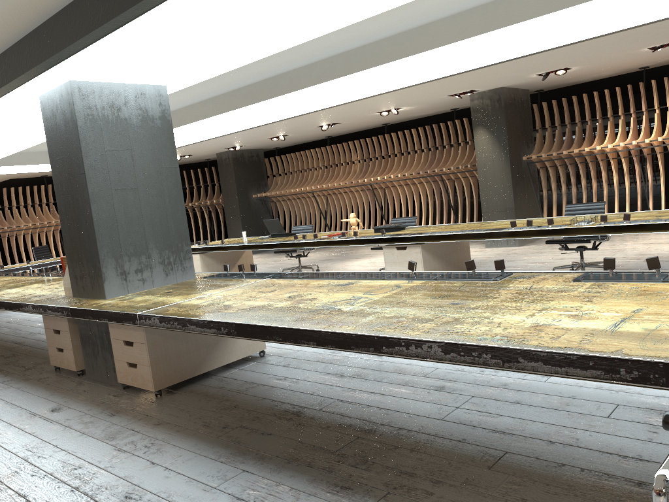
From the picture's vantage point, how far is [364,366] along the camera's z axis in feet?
14.9

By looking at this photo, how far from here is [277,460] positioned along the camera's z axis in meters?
3.10

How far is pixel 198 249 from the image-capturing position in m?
10.4

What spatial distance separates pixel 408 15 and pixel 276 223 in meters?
4.96

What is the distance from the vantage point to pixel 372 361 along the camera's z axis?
4.64 meters

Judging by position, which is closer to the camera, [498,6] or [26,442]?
[26,442]

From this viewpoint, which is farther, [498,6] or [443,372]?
[498,6]

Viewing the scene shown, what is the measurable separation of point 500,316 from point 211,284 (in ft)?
9.62

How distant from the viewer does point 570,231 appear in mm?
5897

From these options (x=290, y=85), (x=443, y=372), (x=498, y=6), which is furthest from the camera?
(x=290, y=85)

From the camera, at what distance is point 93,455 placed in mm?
3494

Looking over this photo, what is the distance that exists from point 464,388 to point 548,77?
7.33m

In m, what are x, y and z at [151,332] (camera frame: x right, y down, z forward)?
(-1.39, 0.69, 4.38)

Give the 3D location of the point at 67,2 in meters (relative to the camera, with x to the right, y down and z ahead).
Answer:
(-1.68, -1.50, 3.65)

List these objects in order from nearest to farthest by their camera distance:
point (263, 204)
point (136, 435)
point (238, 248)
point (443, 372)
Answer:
1. point (136, 435)
2. point (443, 372)
3. point (238, 248)
4. point (263, 204)

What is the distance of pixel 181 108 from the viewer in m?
7.88

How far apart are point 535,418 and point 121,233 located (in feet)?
11.6

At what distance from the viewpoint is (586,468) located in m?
2.62

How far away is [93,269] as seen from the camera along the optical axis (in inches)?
191

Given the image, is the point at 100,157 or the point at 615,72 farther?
the point at 615,72

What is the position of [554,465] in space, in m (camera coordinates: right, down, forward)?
(1.02, 1.04, 2.69)

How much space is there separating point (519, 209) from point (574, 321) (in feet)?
27.1

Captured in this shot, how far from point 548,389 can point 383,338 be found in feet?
5.46
